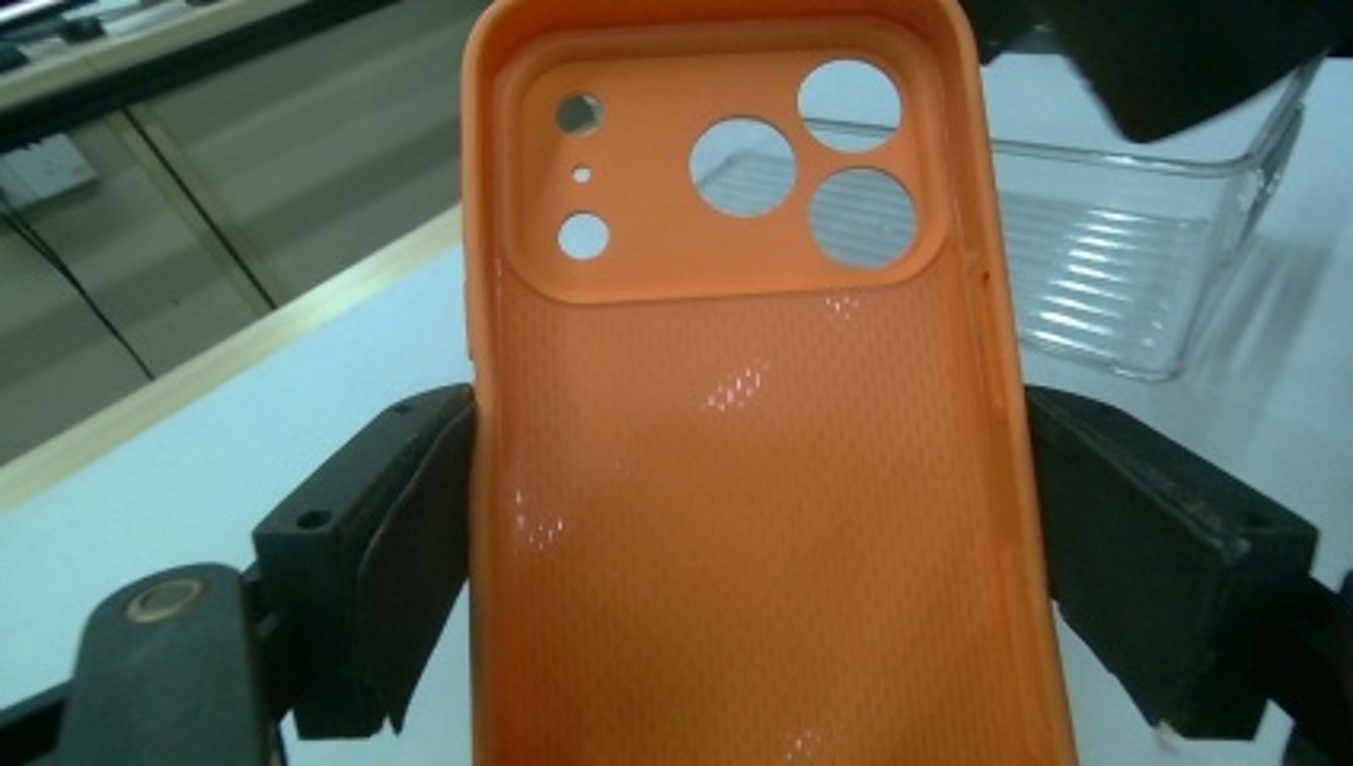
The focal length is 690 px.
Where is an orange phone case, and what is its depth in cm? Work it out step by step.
Location: (757, 588)
Edge pixels: (477, 386), (1017, 377)
Span in the image = sqrt((1017 - 477)^2 + (386 - 377)^2) = 540 px
True span ≈ 6.6 cm
Distance = focal length * true span / span in the image = 690 * 6.6 / 540 = 8.4 cm
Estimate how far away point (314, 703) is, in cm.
6.3
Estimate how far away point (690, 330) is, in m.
0.091
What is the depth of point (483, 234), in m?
0.088
